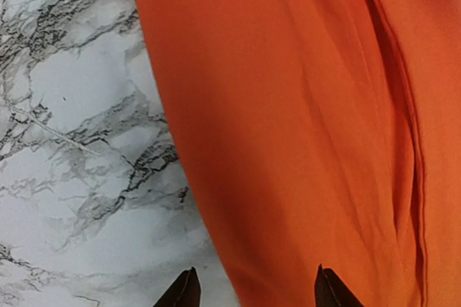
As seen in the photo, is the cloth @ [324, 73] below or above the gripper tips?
Above

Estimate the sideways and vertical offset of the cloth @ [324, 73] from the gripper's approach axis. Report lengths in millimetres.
Right 31 mm and up 62 mm

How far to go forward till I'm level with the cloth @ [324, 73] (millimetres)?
63 mm

